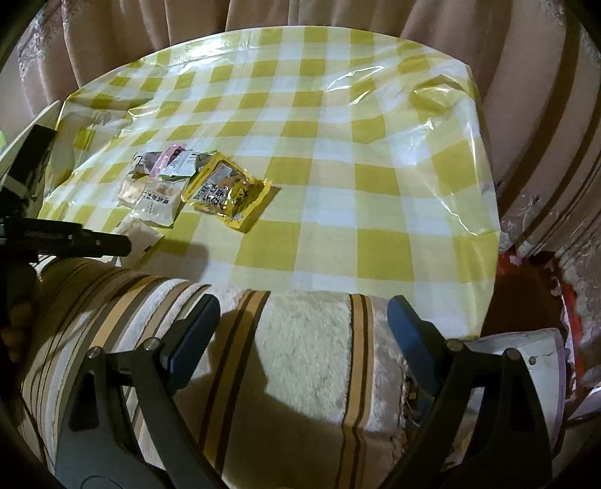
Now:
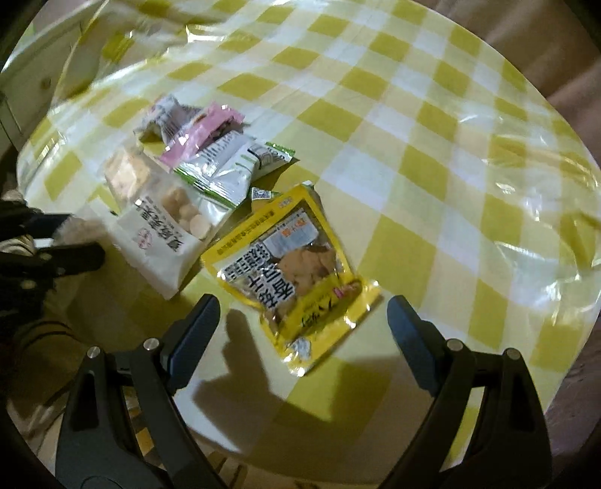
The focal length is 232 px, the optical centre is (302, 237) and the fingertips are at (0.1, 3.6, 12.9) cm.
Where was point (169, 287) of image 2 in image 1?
[168, 221]
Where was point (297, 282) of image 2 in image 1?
[226, 187]
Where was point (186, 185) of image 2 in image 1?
[164, 182]
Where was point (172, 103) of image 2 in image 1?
[144, 152]
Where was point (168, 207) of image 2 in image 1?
[158, 191]
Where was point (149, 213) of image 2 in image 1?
[150, 195]
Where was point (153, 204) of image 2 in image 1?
[151, 191]
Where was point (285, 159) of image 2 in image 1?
[212, 154]
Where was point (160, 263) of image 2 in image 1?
[161, 212]
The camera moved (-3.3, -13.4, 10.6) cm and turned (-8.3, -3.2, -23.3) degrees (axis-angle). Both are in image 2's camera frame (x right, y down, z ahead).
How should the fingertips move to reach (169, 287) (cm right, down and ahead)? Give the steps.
Match in image 1: (168, 221)
Lens distortion: too large to triangulate
Depth ≈ 11.7 cm
Right of the camera ≈ -7.8 cm
Down from the camera ≈ 2.9 cm
From the fingertips = (right, down, depth) - fingertips = (-7.8, 2.9, 11.7) - (0.1, 3.6, 12.9) = (-7.9, -0.7, -1.2) cm
Would closing now pinch that exact spot? no
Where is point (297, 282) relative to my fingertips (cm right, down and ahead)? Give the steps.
Match in image 1: (226, 187)
Lens distortion: small
With the camera's turn undone = (226, 187) rotated by (8.3, 3.2, 23.3) degrees = (270, 127)
Parallax in y = 127 - 282 = -155 px
Pixels from centre = 127 - 237 = -110 px
Depth = (focal length · move down - pixels from centre · move ahead) / parallax = (232 · (-13.4) - (-110) · 10.6) / (-155) = (-3108.8 - (-1166)) / (-155) = -1942.8 / (-155) = 12.5 cm
Right of the camera = (x - centre x) · depth / focal length = (297 - 302) · 12.5 / 232 = -0.3 cm
Down from the camera = (y - centre y) · depth / focal length = (282 - 237) · 12.5 / 232 = 2.4 cm
From the fingertips = (right, down, depth) - fingertips = (-0.3, 2.4, 12.5) - (0.1, 3.6, 12.9) = (-0.4, -1.2, -0.4) cm
Would closing now pinch that exact spot? maybe
